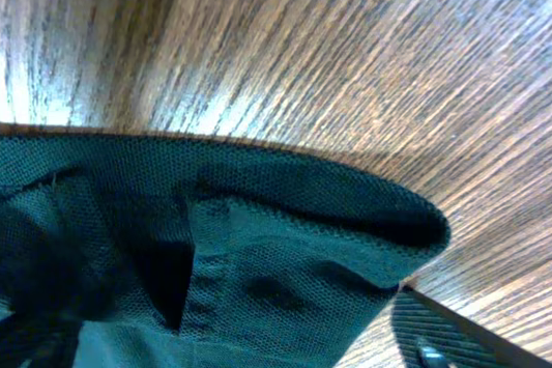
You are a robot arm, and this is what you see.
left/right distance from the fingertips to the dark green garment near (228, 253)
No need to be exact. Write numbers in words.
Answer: Four millimetres to the left.
